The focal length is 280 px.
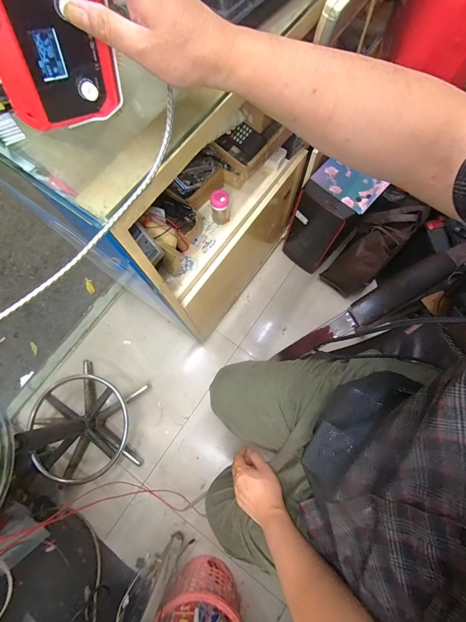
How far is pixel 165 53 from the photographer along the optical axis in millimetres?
252

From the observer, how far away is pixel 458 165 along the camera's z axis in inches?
10.26

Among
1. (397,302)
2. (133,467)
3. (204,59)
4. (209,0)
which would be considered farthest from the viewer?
(133,467)

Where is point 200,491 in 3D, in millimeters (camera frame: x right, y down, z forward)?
(-117, 654, 1008)

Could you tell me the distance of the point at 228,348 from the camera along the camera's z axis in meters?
1.184

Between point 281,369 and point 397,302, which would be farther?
point 281,369

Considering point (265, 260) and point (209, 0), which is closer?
point (209, 0)

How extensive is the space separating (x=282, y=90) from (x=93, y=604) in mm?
1132

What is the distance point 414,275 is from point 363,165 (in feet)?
0.872

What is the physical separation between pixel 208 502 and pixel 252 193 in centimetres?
77.6

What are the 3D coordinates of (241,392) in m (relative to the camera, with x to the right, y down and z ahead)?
(0.017, 0.162, 0.548)

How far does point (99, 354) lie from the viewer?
45.74 inches

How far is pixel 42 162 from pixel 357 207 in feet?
2.631

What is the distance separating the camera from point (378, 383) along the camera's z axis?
0.446m

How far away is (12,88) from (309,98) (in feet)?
0.982

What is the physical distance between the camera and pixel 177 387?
1.115 meters

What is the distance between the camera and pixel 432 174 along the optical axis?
0.284m

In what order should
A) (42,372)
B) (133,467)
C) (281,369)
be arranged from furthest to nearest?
(42,372) > (133,467) > (281,369)

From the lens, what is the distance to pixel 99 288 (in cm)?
139.0

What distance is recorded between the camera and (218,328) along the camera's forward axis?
3.809 ft

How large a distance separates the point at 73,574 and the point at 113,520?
0.224 metres

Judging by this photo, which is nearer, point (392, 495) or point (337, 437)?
point (392, 495)

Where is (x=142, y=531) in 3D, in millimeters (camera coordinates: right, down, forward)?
(-321, 780, 980)
